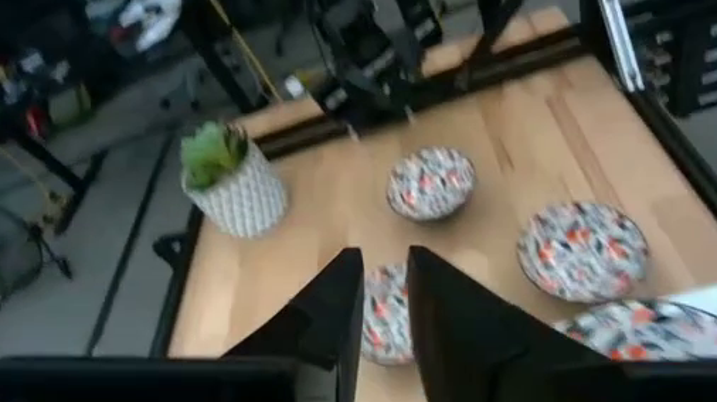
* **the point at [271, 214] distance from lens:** 74.5 cm
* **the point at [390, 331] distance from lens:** 54.9 cm
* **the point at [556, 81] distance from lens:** 74.2 cm
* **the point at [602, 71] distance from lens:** 71.8 cm
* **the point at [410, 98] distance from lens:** 81.9 cm
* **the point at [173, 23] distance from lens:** 185.2 cm
